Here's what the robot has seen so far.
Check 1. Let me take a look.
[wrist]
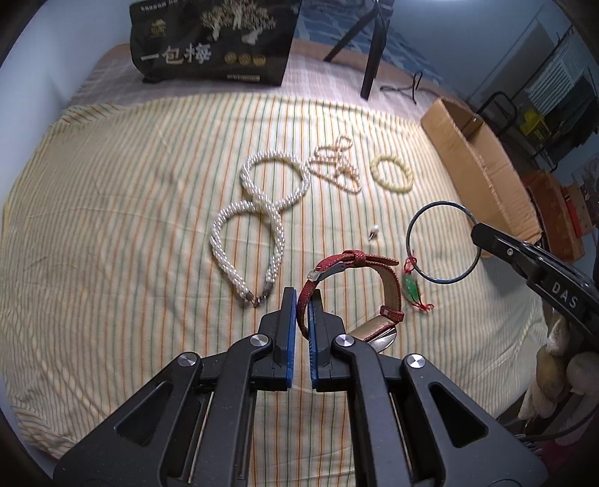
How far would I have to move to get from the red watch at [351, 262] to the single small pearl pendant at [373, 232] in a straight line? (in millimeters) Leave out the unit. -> 114
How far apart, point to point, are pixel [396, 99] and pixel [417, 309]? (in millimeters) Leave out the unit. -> 368
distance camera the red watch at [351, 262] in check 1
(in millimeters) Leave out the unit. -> 115
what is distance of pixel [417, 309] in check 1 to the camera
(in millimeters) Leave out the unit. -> 200
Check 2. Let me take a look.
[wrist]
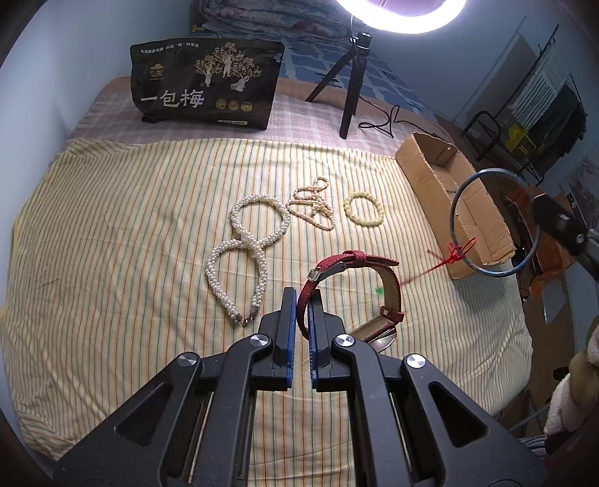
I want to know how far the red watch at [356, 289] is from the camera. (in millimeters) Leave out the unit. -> 249
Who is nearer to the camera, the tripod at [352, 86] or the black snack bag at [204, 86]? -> black snack bag
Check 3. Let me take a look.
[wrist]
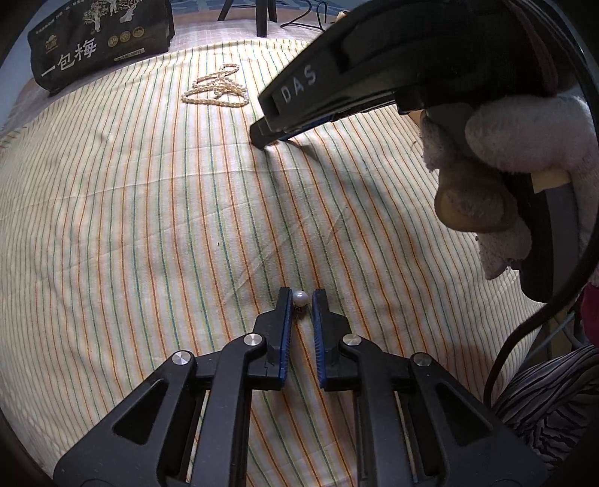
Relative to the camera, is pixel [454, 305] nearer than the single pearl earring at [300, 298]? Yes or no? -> No
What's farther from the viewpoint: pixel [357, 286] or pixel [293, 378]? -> pixel [357, 286]
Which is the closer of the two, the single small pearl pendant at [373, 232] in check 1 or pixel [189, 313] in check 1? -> pixel [189, 313] in check 1
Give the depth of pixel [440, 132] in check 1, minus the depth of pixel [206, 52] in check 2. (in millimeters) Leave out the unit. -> 61
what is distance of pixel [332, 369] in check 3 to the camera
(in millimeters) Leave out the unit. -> 68
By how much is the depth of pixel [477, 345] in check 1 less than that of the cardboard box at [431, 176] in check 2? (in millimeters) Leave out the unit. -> 106
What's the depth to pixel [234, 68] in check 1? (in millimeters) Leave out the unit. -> 245
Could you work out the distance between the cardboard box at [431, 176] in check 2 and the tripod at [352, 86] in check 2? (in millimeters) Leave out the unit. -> 206
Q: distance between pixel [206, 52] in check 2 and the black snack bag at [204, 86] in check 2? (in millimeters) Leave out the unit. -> 57
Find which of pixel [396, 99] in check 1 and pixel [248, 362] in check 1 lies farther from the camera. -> pixel [396, 99] in check 1
